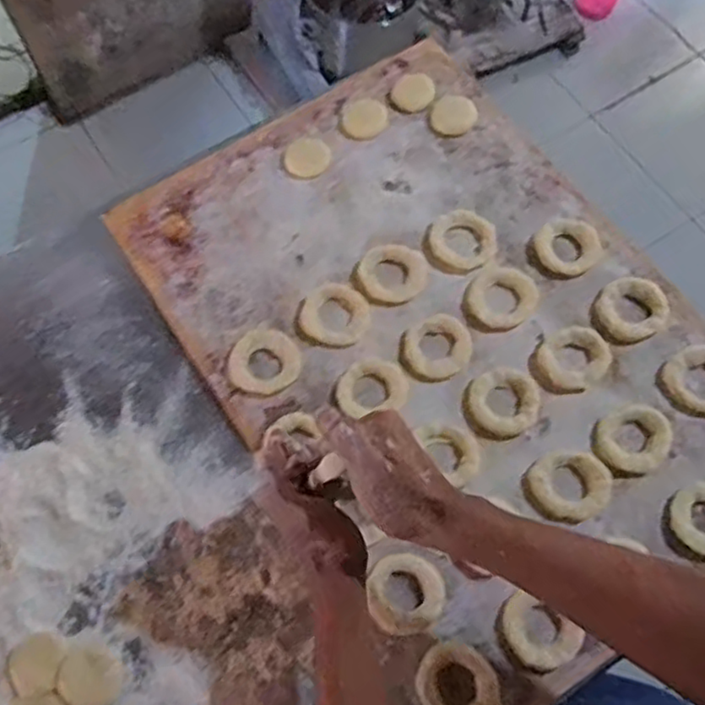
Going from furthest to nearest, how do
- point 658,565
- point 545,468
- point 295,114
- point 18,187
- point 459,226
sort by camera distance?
point 18,187 > point 295,114 > point 459,226 > point 545,468 > point 658,565

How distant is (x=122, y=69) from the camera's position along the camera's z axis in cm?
181.5

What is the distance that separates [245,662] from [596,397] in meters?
0.385

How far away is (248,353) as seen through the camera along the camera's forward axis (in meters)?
0.621

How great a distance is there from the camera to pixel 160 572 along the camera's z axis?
55.3cm

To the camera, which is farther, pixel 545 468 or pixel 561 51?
pixel 561 51

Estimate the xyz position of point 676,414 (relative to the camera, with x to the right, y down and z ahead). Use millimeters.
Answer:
(289, 56, 613)

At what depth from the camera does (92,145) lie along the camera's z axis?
6.082ft

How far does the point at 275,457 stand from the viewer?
0.467m

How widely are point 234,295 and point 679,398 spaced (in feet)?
1.370

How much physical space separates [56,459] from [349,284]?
1.033 feet

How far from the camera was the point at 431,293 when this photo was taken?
0.661 meters

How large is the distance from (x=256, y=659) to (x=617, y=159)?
172.9 centimetres

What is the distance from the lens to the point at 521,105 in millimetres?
1913

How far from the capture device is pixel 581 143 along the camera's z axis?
1.910m

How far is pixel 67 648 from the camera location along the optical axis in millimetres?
519

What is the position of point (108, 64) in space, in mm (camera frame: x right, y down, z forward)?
(-648, -762, 1782)

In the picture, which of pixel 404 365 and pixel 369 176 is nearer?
pixel 404 365

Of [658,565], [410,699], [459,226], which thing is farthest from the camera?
[459,226]

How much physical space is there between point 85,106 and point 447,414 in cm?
167.1

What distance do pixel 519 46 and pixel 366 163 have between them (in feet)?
4.733

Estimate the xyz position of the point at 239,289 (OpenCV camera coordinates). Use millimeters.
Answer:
(-110, -61, 646)
